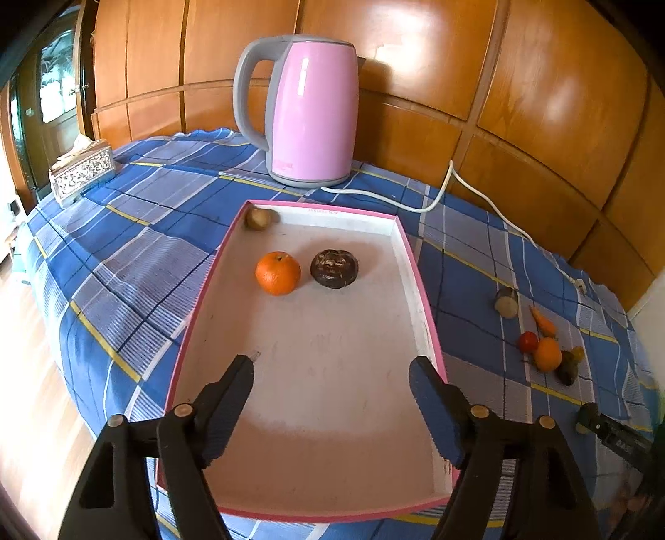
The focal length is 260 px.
Question: Next: the surface at [346, 134] or the surface at [378, 358], which is closer to the camera?
Answer: the surface at [378, 358]

Question: Find how much deeper the surface at [488, 131] is than the surface at [253, 315] in this image.
Answer: 5.4 in

Question: Which of the two, the surface at [434, 387] or the surface at [256, 162], is further from the camera?
Answer: the surface at [256, 162]

Question: I want to know how far the surface at [256, 162] is from the surface at [253, 315].
Answer: 13.6 in

Question: need distance the surface at [434, 387] to the surface at [378, 358]
Answer: 4.7 in

